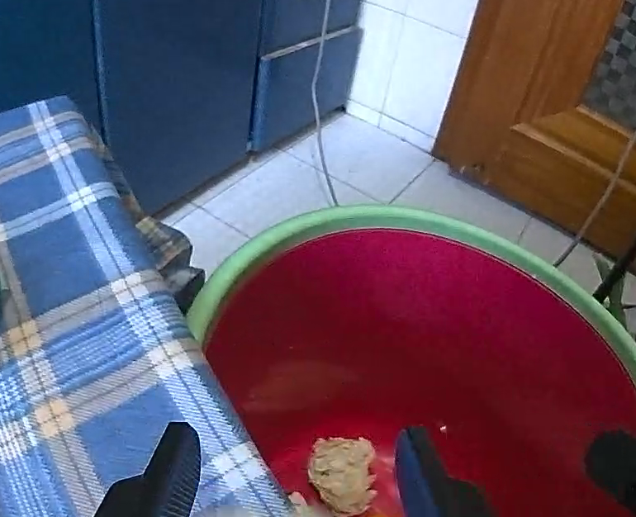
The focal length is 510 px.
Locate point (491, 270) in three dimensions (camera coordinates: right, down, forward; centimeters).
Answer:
(10.6, 0.6, 30.0)

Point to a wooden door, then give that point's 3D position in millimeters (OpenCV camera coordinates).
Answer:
(562,28), at (514, -495, 914)

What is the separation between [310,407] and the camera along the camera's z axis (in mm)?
388

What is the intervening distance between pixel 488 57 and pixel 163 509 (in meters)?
1.160

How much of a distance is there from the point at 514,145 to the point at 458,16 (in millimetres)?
336

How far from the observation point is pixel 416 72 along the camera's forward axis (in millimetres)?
1240

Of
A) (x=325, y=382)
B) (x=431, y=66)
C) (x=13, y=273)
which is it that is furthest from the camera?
(x=431, y=66)

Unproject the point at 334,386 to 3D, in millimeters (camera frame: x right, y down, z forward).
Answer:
(13, 97, 378)

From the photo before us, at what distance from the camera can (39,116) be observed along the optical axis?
11.07 inches

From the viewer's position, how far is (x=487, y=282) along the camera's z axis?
0.999 ft

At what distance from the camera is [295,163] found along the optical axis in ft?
3.998

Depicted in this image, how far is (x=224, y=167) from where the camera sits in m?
1.106

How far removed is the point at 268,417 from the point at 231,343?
132 millimetres

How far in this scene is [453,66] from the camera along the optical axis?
3.858 ft

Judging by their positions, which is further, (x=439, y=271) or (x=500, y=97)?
(x=500, y=97)

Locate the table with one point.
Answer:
(49, 201)

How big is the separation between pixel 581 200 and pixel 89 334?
3.880ft

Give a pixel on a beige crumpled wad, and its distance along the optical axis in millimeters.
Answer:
(343, 473), 387 millimeters

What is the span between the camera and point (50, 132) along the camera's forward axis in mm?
269

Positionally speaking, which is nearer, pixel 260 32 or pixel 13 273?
pixel 13 273
